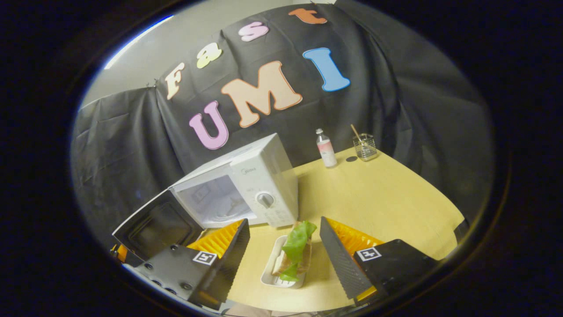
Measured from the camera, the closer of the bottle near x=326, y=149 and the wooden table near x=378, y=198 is the wooden table.
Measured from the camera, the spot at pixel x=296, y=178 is fifty-seven centimetres away.
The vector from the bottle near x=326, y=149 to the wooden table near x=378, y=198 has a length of thirty-three centimetres.
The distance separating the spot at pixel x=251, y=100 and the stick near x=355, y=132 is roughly fifty-four centimetres.
